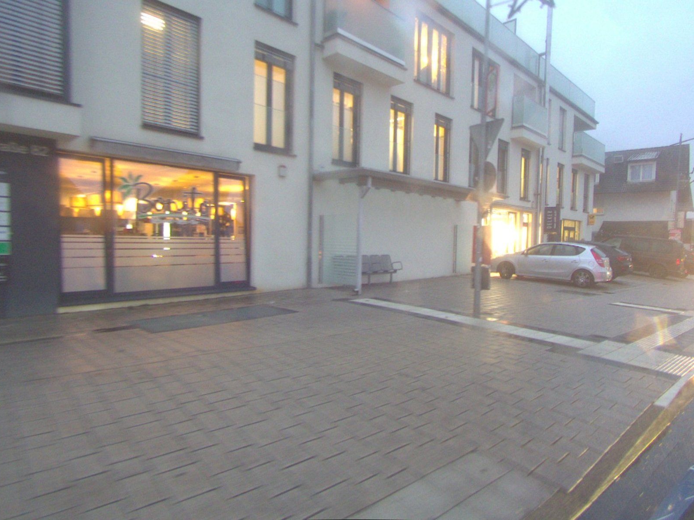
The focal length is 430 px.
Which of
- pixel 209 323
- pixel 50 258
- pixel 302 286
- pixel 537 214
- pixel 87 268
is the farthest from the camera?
pixel 537 214

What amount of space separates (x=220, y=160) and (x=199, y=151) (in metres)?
0.45

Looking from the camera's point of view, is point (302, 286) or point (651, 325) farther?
point (302, 286)

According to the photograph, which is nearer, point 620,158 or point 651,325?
point 651,325

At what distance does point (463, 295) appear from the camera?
1086cm

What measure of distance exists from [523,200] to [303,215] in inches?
540

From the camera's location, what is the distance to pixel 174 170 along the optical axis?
995 cm

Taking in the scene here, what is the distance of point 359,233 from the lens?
506 inches

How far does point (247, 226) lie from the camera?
1032cm

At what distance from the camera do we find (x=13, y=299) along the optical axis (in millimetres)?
7158

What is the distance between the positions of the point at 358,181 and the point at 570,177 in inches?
784

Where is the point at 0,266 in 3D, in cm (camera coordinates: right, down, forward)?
(-553, 10, 701)

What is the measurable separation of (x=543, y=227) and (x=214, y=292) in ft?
57.7

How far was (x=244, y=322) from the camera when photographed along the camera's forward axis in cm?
699

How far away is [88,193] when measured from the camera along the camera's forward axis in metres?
9.93

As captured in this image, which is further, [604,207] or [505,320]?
[604,207]

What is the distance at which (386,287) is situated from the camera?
39.4 feet

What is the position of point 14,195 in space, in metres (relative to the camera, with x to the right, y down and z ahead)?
(-5.38, -1.01, 7.09)

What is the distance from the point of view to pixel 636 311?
30.3ft

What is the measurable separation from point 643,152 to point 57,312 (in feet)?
148

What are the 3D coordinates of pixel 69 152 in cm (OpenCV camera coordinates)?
(-498, -186, 784)

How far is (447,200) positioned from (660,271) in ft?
42.5

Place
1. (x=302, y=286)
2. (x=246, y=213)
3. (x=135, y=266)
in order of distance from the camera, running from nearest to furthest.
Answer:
(x=135, y=266), (x=246, y=213), (x=302, y=286)
